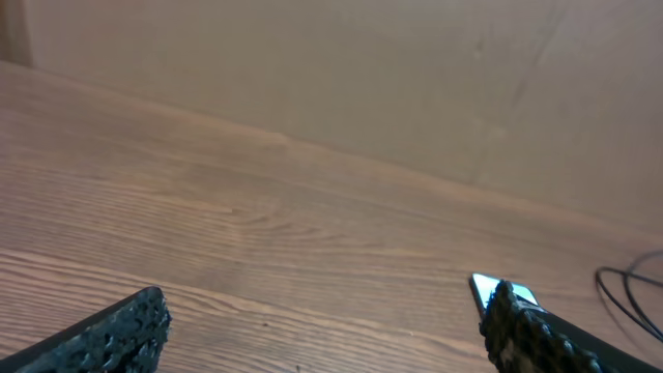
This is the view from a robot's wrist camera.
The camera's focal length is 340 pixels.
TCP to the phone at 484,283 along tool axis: 9.1 inches
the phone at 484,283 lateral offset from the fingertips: Right: 7.0 inches
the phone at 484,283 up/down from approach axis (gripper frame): Down: 7.9 inches
